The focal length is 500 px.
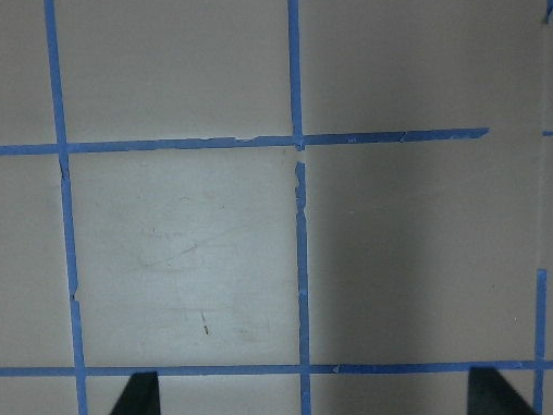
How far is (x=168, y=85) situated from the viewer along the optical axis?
1.611ft

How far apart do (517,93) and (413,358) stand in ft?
0.93

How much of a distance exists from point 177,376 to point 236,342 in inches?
2.90

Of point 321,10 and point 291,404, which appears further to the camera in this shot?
point 291,404

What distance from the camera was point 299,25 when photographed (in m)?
0.48

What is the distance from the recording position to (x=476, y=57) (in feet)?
1.57

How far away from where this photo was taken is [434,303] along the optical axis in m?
0.52

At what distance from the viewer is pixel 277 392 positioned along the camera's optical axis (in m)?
0.54

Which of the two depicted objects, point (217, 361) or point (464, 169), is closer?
point (464, 169)

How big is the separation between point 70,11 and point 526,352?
1.869 feet

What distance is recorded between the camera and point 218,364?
0.53 m

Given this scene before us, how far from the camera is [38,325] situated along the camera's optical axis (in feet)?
1.75

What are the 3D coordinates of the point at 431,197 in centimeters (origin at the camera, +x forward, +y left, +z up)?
(49.9, -15.3, 1.0)

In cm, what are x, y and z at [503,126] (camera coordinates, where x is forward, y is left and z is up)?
(48.7, -22.0, 7.8)

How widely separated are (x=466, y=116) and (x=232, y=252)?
10.49 inches

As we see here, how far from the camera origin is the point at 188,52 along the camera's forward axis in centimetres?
48.6

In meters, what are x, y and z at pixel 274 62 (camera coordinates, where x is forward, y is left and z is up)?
(0.485, 0.002, 0.140)

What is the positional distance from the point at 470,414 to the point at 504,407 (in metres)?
0.02

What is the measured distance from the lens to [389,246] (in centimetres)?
50.8

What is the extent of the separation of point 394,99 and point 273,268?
206 millimetres

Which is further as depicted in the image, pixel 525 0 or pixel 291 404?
pixel 291 404
